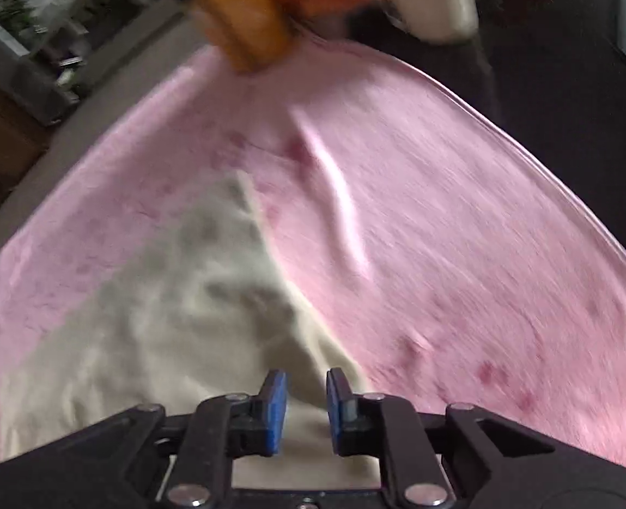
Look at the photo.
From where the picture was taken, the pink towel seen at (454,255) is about 23.5 cm away.
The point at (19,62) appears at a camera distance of 162.4 cm.
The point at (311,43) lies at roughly 40.5 cm from the camera.
